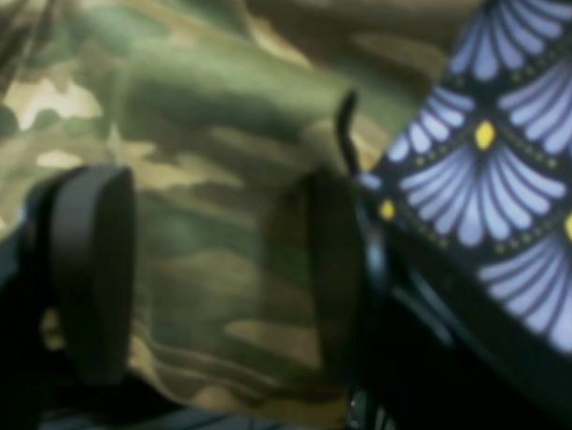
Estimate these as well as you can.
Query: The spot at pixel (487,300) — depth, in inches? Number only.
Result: 3.1
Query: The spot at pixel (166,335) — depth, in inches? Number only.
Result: 5.5
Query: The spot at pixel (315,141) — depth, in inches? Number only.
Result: 4.9
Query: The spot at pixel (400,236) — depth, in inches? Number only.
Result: 3.6
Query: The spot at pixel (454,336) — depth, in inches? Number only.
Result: 2.8
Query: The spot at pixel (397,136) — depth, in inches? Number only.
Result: 5.4
